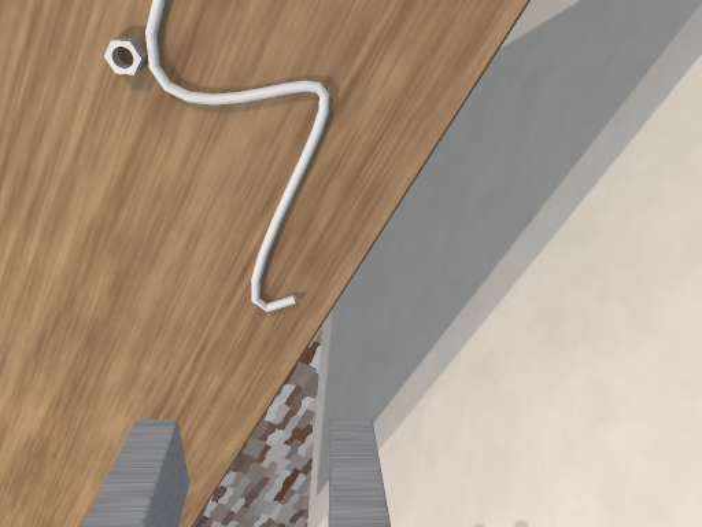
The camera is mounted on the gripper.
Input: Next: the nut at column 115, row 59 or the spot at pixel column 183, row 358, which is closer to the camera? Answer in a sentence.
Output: The closer one is the nut at column 115, row 59.
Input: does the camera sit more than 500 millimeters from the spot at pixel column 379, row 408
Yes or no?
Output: Yes
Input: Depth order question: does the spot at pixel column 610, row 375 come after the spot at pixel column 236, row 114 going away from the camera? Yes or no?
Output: Yes
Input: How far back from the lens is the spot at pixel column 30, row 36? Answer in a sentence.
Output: It's roughly 296 millimeters from the lens.
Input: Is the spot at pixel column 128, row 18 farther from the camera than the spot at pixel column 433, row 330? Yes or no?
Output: No
